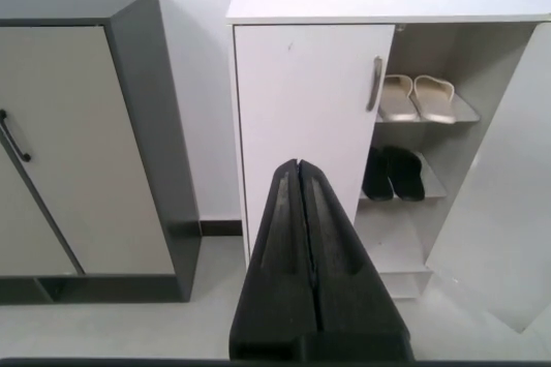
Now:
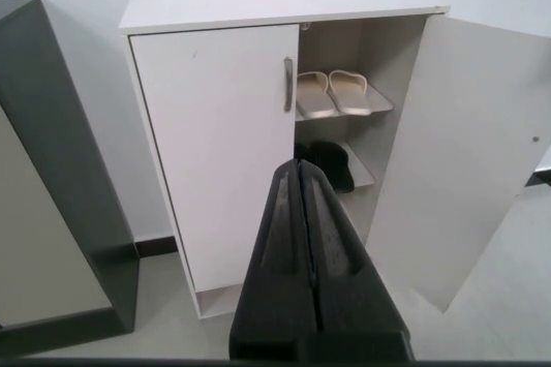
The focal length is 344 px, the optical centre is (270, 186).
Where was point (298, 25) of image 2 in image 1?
[394, 25]
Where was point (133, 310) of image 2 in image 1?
[192, 282]
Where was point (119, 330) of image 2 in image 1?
[178, 297]
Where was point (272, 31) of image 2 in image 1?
[367, 30]
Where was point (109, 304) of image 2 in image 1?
[172, 271]
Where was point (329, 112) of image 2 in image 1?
[410, 116]
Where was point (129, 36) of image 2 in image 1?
[234, 26]
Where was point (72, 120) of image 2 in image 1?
[167, 100]
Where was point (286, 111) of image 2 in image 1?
[368, 110]
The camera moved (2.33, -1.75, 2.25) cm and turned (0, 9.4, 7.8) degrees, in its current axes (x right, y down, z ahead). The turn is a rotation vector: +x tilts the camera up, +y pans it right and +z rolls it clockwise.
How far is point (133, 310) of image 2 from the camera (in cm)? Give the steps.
Same point in image 1: (192, 282)
Lens distortion: small
Corrected for the turn = (192, 282) rotated by (0, -9.4, -7.8) degrees = (145, 301)
Parallax in x = 145 - 133 = 12 px
Pixels from centre = 145 - 270 = -125 px
Depth = (focal length * move right - pixels from centre * move ahead) / parallax = (344 * 2.33 - (-125) * 2.25) / 12 = (801.52 - (-281.25)) / 12 = 1082.77 / 12 = 90.2 cm
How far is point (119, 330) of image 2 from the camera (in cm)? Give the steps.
Same point in image 1: (178, 297)
Lens distortion: small
Corrected for the turn = (178, 297) rotated by (0, -9.4, -7.8) degrees = (132, 319)
Parallax in x = 132 - 119 = 13 px
Pixels from centre = 132 - 270 = -138 px
Depth = (focal length * move right - pixels from centre * move ahead) / parallax = (344 * 2.33 - (-138) * 2.25) / 13 = (801.52 - (-310.5)) / 13 = 1112.02 / 13 = 85.5 cm
